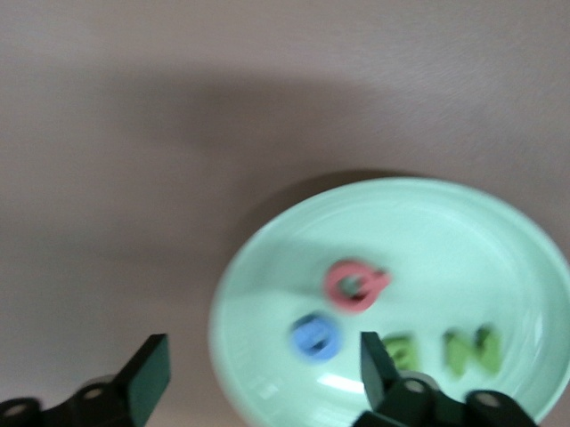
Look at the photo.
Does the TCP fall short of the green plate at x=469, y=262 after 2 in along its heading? no
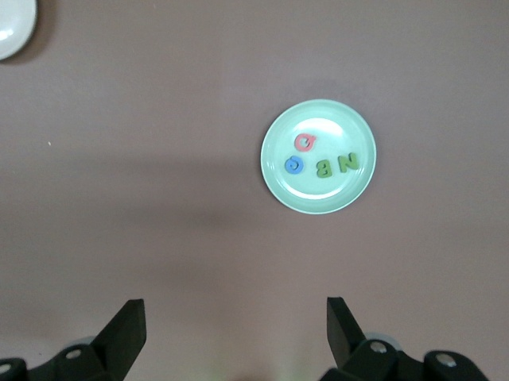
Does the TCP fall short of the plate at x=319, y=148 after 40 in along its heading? no
